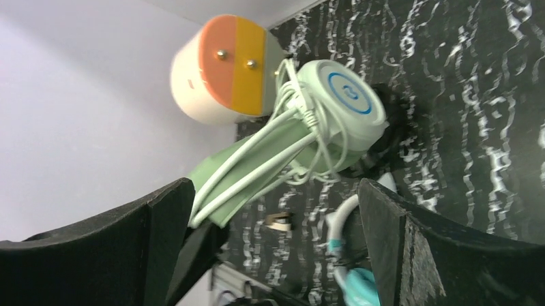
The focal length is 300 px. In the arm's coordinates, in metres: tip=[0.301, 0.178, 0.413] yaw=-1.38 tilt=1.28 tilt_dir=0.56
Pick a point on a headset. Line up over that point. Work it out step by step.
Headset: at (356, 280)
Spot straight below the gripper: (507, 203)
Error right in the image ≈ -0.205 m
Error up in the image ≈ -0.116 m
Image right, in the arm's axes = (cos(yaw), sin(yaw)) = (cos(-1.38), sin(-1.38)) = (0.190, -0.982)
Image up, in the arm's axes = (-sin(yaw), cos(yaw)) = (0.982, 0.190)
Move = error right · image right + error up · image up = -0.205 · (0.190, -0.982) + (-0.116) · (0.982, 0.190) = (-0.153, 0.179) m
New position = tip + move = (0.301, 0.178) + (-0.153, 0.179) = (0.148, 0.357) m
Distance to move = √((-0.153)² + 0.179²) = 0.235 m
Already lined up (within 0.02 m)? 0.235 ≥ 0.02, so no
